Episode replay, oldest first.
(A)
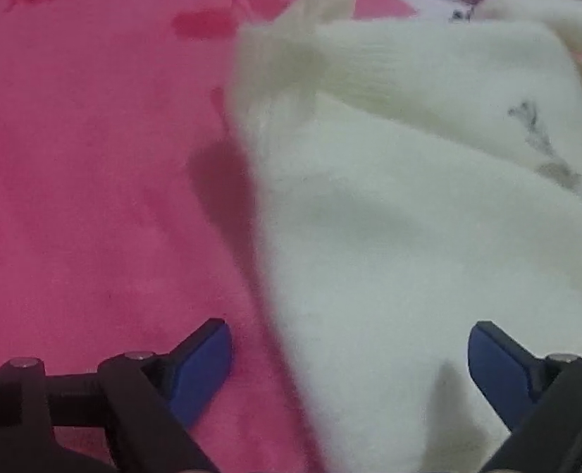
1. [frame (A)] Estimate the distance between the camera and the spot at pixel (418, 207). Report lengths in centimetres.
18.4
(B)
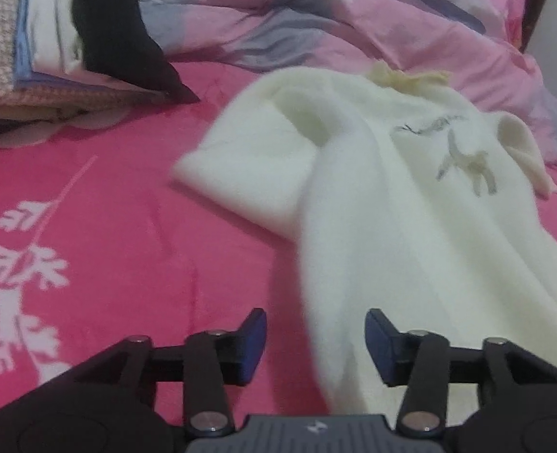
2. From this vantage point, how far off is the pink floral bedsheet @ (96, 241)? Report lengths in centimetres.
22.5
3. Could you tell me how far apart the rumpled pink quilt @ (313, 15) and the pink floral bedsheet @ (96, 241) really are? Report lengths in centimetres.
55.2
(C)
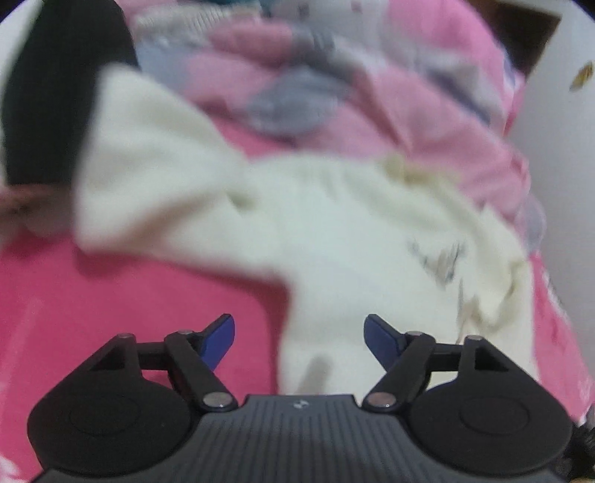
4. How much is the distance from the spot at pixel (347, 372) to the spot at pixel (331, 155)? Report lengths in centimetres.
30.5
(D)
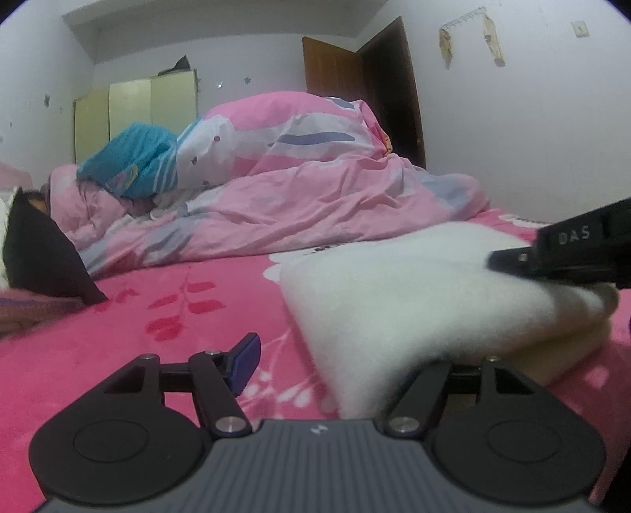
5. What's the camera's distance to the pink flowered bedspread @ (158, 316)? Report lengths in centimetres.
30.7
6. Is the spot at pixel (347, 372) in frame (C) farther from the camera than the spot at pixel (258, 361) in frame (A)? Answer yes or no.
Yes
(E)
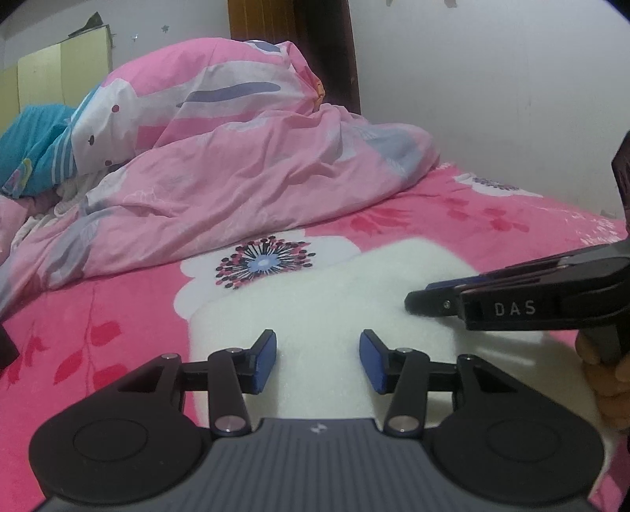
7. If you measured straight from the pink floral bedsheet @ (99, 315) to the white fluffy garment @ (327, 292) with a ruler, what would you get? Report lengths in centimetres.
29.9
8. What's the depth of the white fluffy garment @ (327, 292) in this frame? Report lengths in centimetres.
19.8
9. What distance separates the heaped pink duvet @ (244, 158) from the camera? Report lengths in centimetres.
47.0
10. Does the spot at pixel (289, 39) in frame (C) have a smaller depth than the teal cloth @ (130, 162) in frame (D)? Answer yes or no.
Yes
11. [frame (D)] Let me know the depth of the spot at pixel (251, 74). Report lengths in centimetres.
212.6
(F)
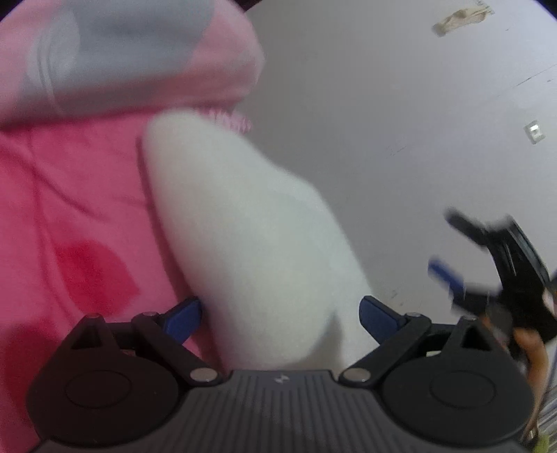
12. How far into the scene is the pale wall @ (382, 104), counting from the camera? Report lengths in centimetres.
84.4
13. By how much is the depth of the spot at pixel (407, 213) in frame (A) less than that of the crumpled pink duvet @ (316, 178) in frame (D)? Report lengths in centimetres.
45.8
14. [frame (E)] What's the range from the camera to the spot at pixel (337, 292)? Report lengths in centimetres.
19.6
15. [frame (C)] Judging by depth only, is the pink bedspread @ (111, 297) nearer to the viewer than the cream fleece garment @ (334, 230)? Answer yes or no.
Yes
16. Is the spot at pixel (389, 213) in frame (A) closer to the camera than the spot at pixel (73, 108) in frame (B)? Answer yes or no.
Yes
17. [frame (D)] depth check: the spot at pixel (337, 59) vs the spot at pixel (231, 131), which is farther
spot at pixel (337, 59)
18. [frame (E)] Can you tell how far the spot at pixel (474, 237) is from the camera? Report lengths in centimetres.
36.0
